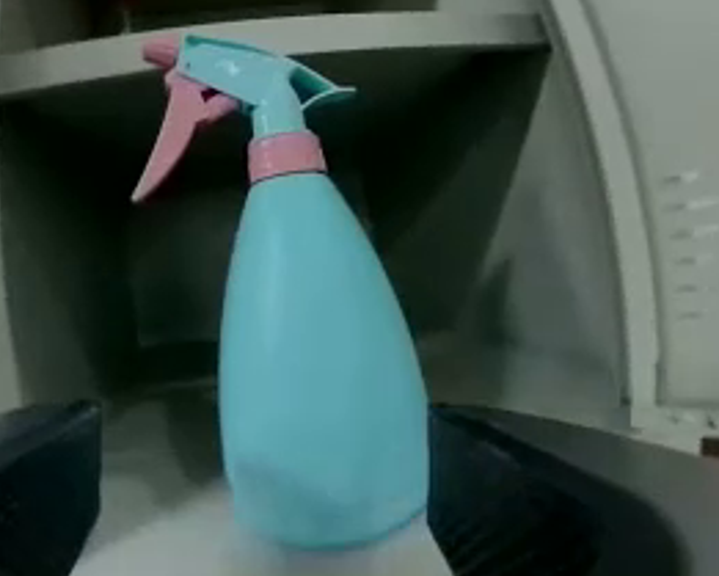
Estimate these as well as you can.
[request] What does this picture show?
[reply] A wrist-camera view of a teal and pink spray bottle between two dark gripper fingers, with a pale shelf unit behind it.
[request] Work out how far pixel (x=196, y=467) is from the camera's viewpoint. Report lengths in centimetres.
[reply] around 19.3 centimeters
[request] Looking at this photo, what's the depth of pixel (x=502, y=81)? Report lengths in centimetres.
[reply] around 25.6 centimeters
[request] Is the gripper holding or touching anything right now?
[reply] The bottle stands between the dark gripper fingers, but it isn't clear whether they are actually gripping it.
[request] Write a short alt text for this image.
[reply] A teal spray bottle with a pink trigger and collar in front of an open shelf compartment.
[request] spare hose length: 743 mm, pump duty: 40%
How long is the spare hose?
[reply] 743 mm
